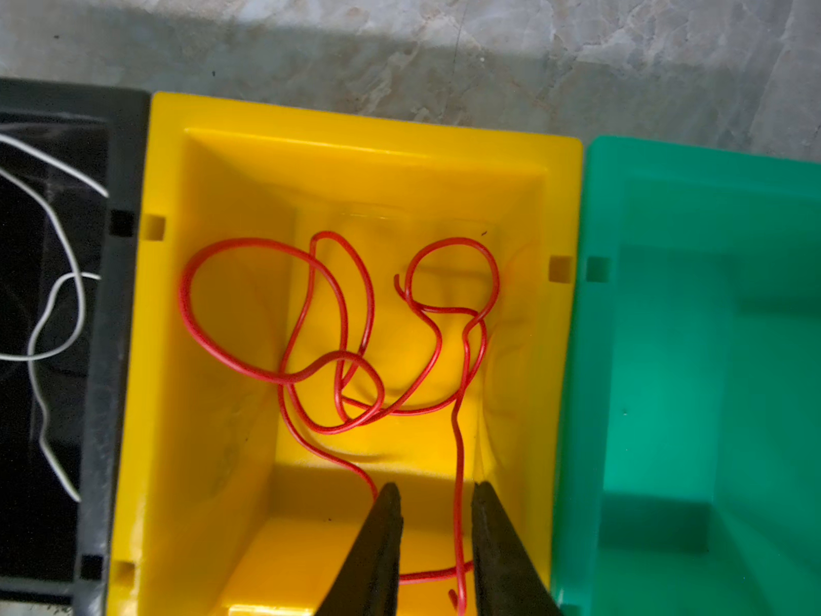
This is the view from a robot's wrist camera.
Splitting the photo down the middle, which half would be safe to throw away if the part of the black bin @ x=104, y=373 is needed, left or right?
Right.
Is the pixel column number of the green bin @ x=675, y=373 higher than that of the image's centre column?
Yes.
